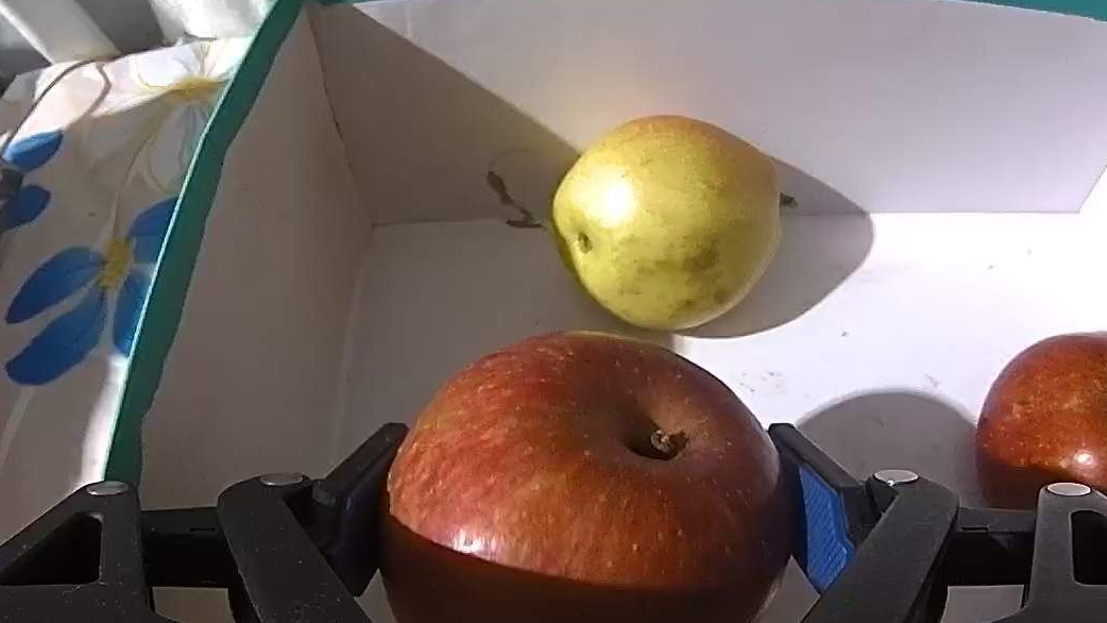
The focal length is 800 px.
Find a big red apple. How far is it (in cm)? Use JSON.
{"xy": [591, 498], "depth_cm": 9.5}
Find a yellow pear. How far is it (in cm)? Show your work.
Location: (667, 229)
Endpoints: (582, 154), (753, 283)
Apparent size = sqrt((753 - 582)^2 + (283 - 154)^2) = 214 px
True size ≈ 6.1 cm
Distance = focal length * true size / apparent size = 800 * 6.1 / 214 = 22.8 cm
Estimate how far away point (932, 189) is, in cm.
26.7
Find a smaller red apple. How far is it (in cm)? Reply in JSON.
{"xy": [1104, 410], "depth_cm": 16.8}
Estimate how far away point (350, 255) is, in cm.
25.4
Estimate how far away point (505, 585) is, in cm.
9.0
